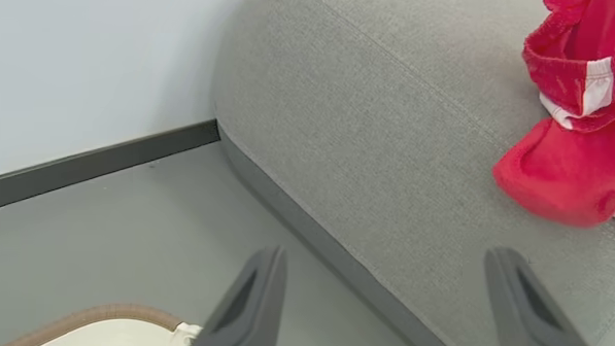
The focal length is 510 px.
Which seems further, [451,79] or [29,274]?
[29,274]

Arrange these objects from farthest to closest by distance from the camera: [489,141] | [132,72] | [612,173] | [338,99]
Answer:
1. [132,72]
2. [338,99]
3. [489,141]
4. [612,173]

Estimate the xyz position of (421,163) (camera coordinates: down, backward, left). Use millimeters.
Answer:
(-8, -484, -111)

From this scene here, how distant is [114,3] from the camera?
55.5cm

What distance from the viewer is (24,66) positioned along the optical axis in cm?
54.3

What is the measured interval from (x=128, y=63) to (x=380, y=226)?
13.50 inches

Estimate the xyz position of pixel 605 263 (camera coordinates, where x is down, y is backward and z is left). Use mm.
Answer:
(79, -403, -258)

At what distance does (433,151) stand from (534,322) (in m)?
0.41

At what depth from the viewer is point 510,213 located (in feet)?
1.43

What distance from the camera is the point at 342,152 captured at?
0.54 metres

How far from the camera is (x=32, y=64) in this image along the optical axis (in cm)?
54.7

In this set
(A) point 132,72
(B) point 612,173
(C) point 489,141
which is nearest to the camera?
(B) point 612,173

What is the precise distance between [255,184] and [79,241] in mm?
224

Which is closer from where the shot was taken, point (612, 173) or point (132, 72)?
point (612, 173)

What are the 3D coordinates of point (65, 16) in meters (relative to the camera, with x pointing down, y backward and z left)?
(-0.149, -0.531, 0.230)

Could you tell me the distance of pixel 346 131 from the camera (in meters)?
0.53

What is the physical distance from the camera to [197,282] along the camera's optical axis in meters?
0.63

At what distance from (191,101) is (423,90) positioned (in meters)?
0.37

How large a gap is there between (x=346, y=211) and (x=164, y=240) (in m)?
0.24

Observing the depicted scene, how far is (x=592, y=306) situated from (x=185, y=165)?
574mm

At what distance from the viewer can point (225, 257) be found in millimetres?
669

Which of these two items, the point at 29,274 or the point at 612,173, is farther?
the point at 29,274

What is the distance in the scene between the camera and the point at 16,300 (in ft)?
1.84
